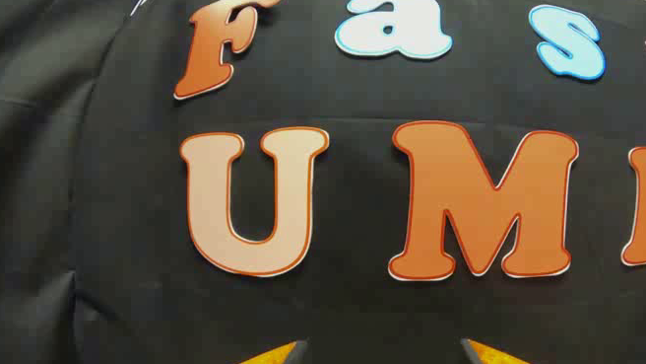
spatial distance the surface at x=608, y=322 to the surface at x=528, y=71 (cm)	66.9
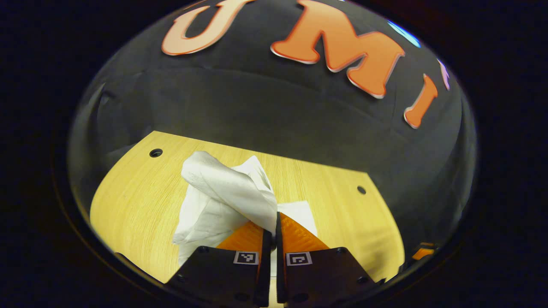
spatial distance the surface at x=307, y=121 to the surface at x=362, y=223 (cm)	44.9
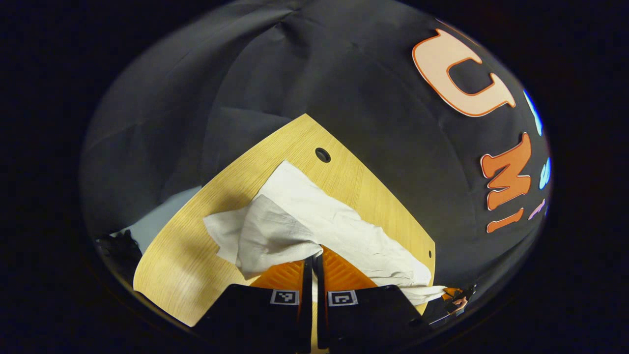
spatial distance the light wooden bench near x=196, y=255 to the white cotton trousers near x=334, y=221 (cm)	31.5
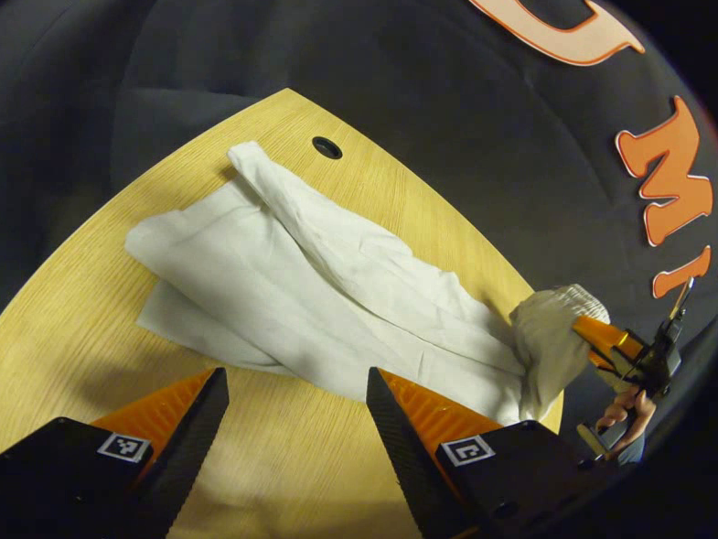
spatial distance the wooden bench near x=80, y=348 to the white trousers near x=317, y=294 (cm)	18.2
